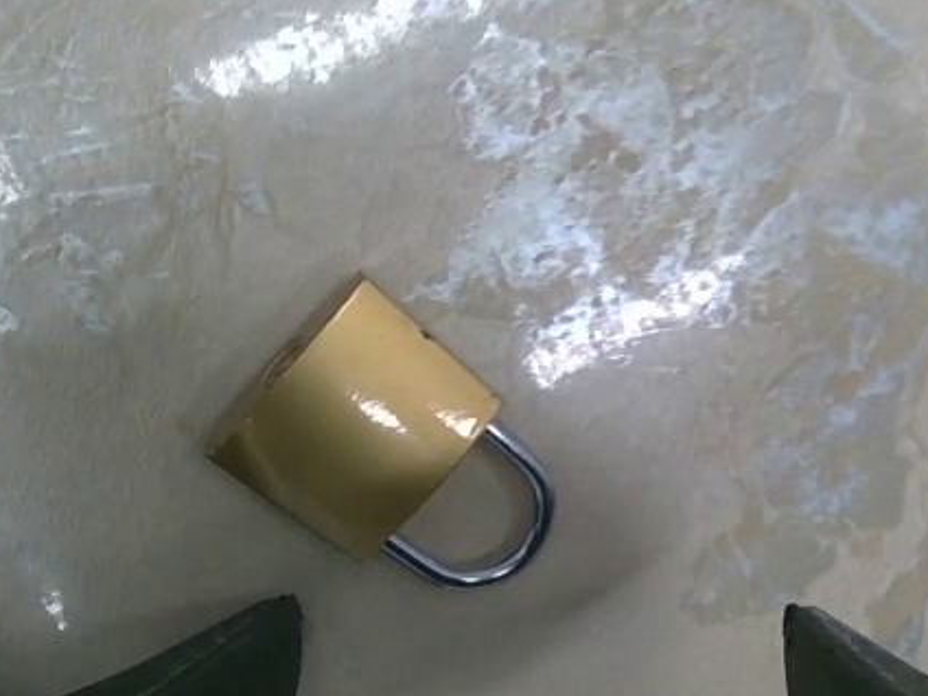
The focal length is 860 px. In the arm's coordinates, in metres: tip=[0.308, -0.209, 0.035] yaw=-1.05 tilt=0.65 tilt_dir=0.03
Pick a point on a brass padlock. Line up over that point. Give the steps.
Brass padlock: pixel (364, 414)
Going straight down, the gripper lands at: (510, 581)
Offset right in the image ≈ -0.027 m
Offset up in the image ≈ 0.037 m
Image right, in the arm's axes = (cos(yaw), sin(yaw)) = (cos(-1.05), sin(-1.05)) = (0.498, -0.867)
Image up, in the arm's axes = (-sin(yaw), cos(yaw)) = (0.867, 0.498)
Move = offset right × image right + offset up × image up = -0.027 × (0.498, -0.867) + 0.037 × (0.867, 0.498) = (0.019, 0.042) m
Goal = tip + move = (0.308, -0.209) + (0.019, 0.042) = (0.327, -0.167) m
Length of the move = √(0.019² + 0.042²) = 0.046 m
Lined up to begin with (within 0.02 m)? 0.046 ≥ 0.02, so no
